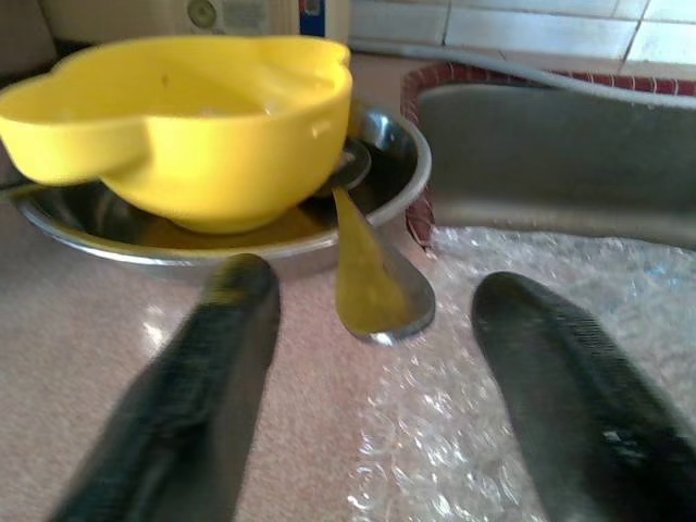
<question>Are the camera and the shallow steel dish at pixel (65, 223) separated by more than 10 centimetres? (yes/no)</question>
<answer>Yes.</answer>
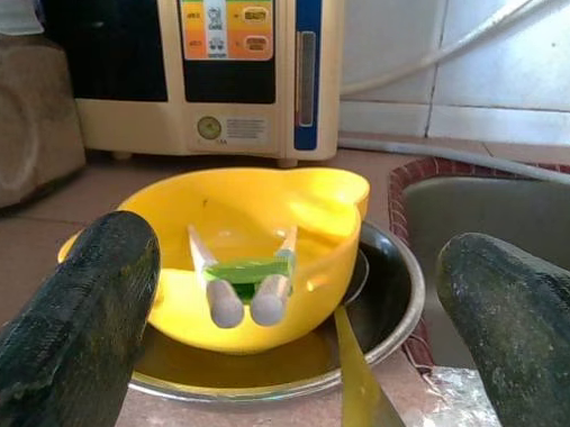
<question>Are the camera and the shiny metal dish at pixel (390, 311) separated by more than 10 centimetres? (yes/no)</question>
<answer>Yes.</answer>
